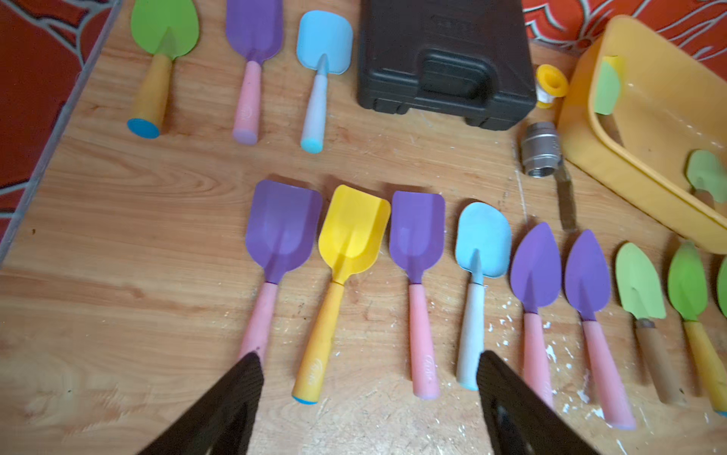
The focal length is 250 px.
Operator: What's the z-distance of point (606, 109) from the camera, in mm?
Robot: Its depth is about 408 mm.
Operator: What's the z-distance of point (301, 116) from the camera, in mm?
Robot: Its depth is about 328 mm.
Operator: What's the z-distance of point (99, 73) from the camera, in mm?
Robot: Its depth is about 294 mm.
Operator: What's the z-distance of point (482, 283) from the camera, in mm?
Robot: Its depth is about 307 mm.
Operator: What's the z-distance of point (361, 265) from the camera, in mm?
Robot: Its depth is about 287 mm.
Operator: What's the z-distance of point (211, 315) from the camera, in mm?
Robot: Its depth is about 256 mm.
